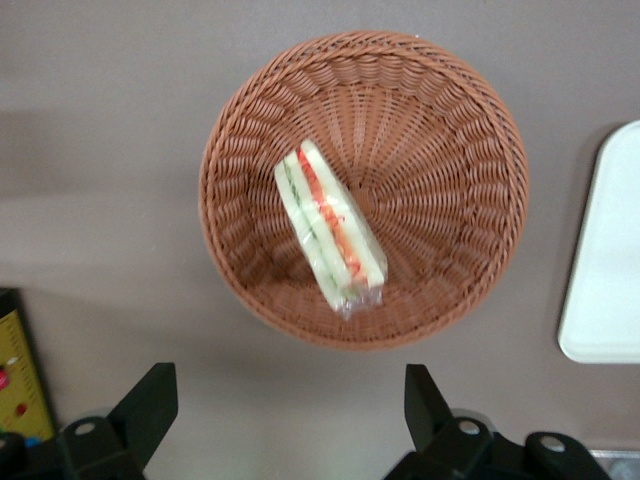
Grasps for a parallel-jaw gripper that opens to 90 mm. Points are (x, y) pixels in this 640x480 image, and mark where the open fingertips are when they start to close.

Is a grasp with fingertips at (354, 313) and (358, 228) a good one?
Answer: No

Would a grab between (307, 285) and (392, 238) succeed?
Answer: Yes

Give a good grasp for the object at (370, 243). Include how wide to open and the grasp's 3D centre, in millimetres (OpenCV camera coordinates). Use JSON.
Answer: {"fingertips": [[295, 264], [381, 227]], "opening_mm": 76, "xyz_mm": [12, 1, 315]}

